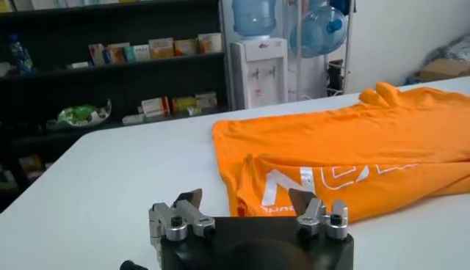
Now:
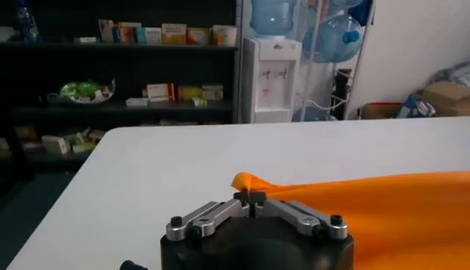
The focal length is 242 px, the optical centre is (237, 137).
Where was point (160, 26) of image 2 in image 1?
[147, 43]
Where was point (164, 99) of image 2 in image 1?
[160, 113]
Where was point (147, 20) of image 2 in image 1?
[135, 40]
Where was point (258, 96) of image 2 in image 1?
[250, 97]
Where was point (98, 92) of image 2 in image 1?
[94, 113]
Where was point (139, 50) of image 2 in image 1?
[129, 69]
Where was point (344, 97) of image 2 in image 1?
[339, 88]
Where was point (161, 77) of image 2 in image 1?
[155, 92]
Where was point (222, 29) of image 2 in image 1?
[207, 37]
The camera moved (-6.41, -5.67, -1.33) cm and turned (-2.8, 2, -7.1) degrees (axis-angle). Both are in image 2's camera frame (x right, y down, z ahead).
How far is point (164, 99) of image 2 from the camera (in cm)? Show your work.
Same point in image 1: (160, 113)
Lens distortion: small
Without the rotation = (160, 113) rotated by (2.8, -2, 7.1) degrees = (154, 91)
Shift in x = 154 - 164 = -10 px
Pixels from centre = 154 - 237 = -83 px
Depth = (focal length × move right - pixels from centre × move ahead) / shift = (242 × (-6.41) - (-83) × (-1.33)) / (-10) = (-1551.22 - 110.39) / (-10) = -1661.61 / (-10) = 166.2 cm
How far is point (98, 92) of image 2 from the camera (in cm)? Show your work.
Same point in image 1: (94, 113)
Lens distortion: small
Without the rotation = (94, 113) rotated by (2.8, -2, 7.1) degrees = (86, 82)
Shift in x = 86 - 98 = -12 px
Pixels from centre = 86 - 237 = -151 px
Depth = (focal length × move right - pixels from centre × move ahead) / shift = (242 × (-6.41) - (-151) × (-1.33)) / (-12) = (-1551.22 - 200.83) / (-12) = -1752.05 / (-12) = 146.0 cm
